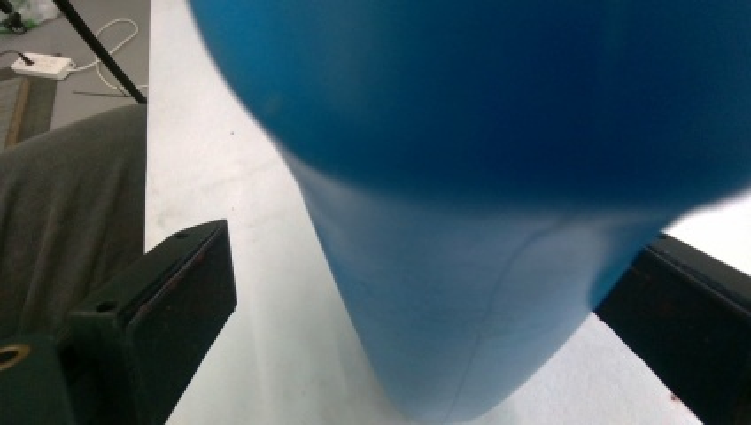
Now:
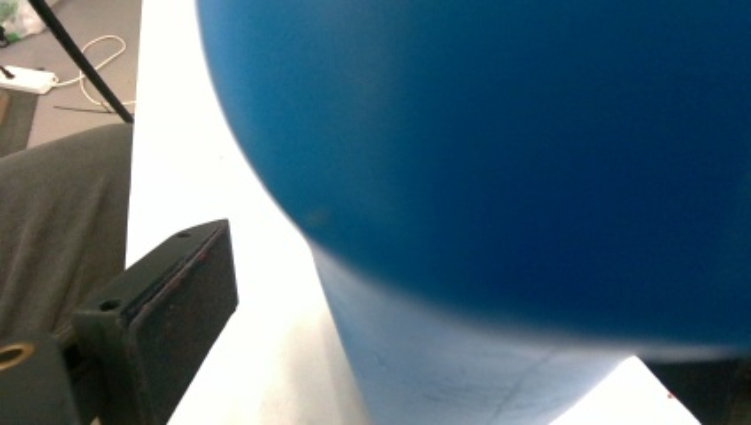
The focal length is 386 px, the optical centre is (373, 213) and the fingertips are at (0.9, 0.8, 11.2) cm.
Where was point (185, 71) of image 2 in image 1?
[194, 50]
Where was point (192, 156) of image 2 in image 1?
[204, 133]
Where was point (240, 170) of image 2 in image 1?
[250, 146]
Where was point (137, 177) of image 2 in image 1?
[152, 161]
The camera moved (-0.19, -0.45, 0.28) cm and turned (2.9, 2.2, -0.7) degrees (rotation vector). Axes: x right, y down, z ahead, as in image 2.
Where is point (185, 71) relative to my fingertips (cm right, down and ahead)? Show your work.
In image 1: (194, 50)
Lens distortion: small
Without the rotation = (194, 50) rotated by (-2.9, -2.2, 0.7) degrees = (181, 68)
Disparity in x = 181 − 185 = -4 px, too small to triangulate
Depth by eye ≈ 28.6 cm
Right of the camera ≈ -14.1 cm
Down from the camera ≈ -10.6 cm
Offset = (right, down, depth) − fingertips = (-14.1, -10.6, 28.6) − (0.9, 0.8, 11.2) = (-15.0, -11.4, 17.4) cm
Between the fingers? no
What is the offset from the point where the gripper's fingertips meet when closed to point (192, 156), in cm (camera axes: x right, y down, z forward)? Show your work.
In image 1: (204, 133)
Lens distortion: small
Without the rotation = (204, 133) rotated by (-2.9, -2.2, 0.7) degrees = (189, 150)
Disparity in y = 150 − 156 = -6 px, too small to triangulate
Depth by eye ≈ 23.7 cm
Right of the camera = (x − centre x) × depth ÷ focal length = (192 − 373) × 23.7 ÷ 386 = -11.1 cm
Down from the camera = (y − centre y) × depth ÷ focal length = (156 − 213) × 23.7 ÷ 386 = -3.5 cm
Offset = (right, down, depth) − fingertips = (-11.1, -3.5, 23.7) − (0.9, 0.8, 11.2) = (-12.0, -4.3, 12.5) cm
Between the fingers? no
